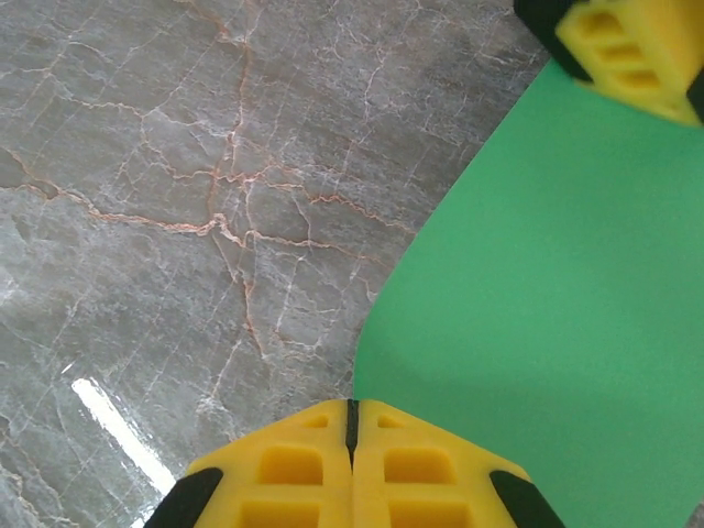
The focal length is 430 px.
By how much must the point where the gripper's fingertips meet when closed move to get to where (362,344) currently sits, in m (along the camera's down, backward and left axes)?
(-0.011, -0.029, -0.001)

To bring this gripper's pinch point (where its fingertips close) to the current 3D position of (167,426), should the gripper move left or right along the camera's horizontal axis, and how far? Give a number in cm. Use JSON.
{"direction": "left", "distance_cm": 5.3}

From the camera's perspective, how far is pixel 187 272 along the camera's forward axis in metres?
0.130

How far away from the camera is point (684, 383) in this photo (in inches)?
4.36

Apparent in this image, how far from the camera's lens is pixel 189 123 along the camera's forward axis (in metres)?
0.141

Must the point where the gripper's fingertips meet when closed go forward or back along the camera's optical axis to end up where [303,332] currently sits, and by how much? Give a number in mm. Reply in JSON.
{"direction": "forward", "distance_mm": 31}

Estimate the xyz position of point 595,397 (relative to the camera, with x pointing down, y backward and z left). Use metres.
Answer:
(0.036, -0.112, -0.063)

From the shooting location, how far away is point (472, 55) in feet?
0.468

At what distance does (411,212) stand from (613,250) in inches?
2.25

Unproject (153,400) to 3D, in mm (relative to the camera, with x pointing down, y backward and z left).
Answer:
(40, -122, 58)

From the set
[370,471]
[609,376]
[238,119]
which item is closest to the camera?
[370,471]

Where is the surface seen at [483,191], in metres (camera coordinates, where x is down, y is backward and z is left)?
(-0.020, -0.126, -0.037)

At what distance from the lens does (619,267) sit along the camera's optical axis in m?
0.118

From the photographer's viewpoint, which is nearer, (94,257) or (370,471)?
(370,471)

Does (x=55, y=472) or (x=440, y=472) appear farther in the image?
(x=55, y=472)

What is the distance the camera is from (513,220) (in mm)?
123

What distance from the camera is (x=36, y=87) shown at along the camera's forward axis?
14.7cm

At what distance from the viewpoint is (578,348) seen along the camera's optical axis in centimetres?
11.4

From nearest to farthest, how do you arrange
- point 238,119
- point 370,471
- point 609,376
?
point 370,471, point 609,376, point 238,119

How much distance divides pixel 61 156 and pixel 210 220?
57mm

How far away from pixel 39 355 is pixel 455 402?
122 millimetres

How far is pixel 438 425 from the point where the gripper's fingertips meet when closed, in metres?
0.031

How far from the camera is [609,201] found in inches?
4.77

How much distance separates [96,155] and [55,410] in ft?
0.262

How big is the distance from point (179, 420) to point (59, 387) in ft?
0.123

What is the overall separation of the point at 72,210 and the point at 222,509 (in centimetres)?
12.0

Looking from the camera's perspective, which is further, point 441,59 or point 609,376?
point 441,59
